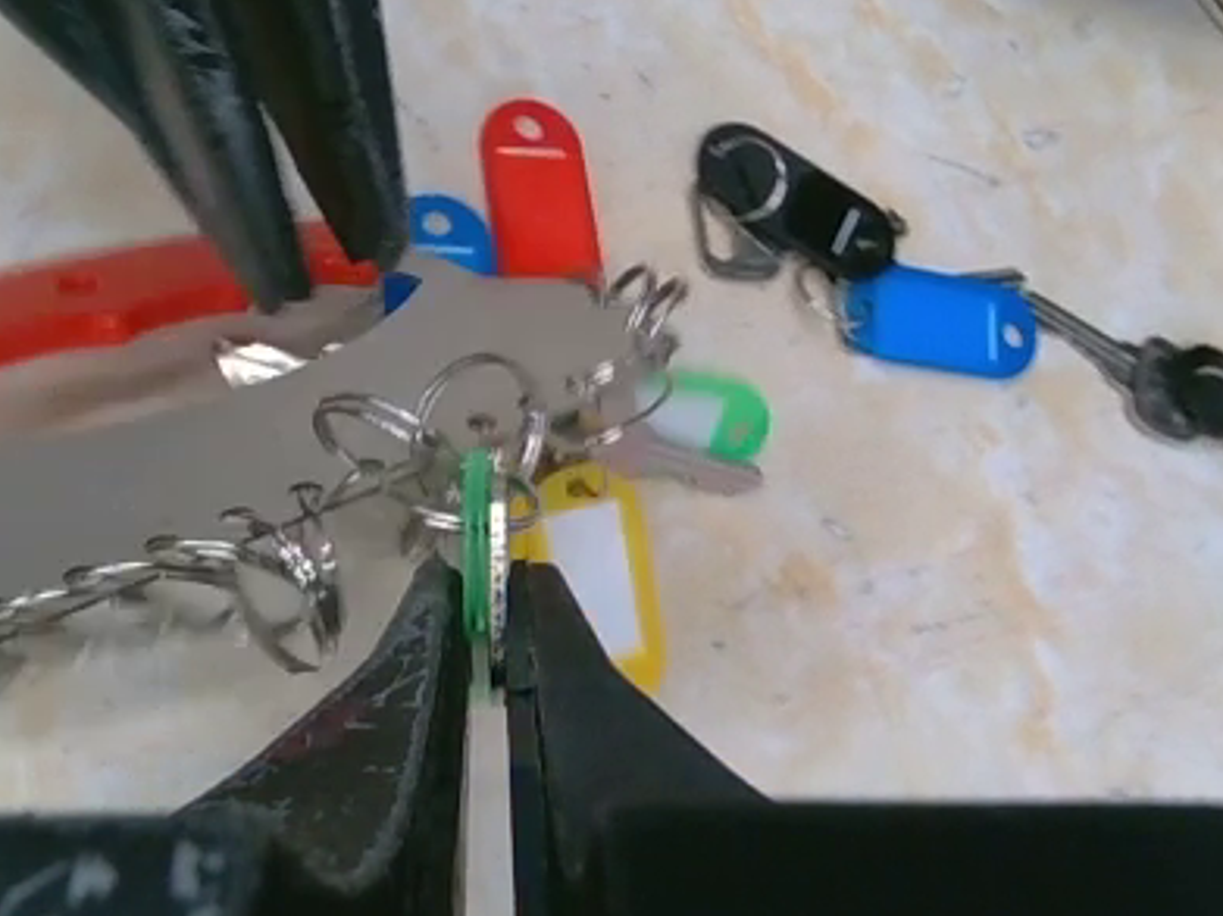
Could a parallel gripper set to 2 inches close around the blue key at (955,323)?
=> Yes
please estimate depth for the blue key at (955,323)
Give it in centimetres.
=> About 26.8 centimetres.
